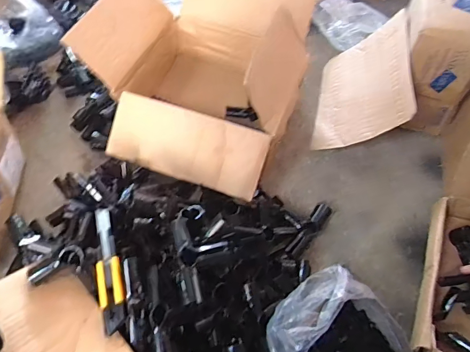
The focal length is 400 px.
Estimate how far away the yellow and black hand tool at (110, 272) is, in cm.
60.4
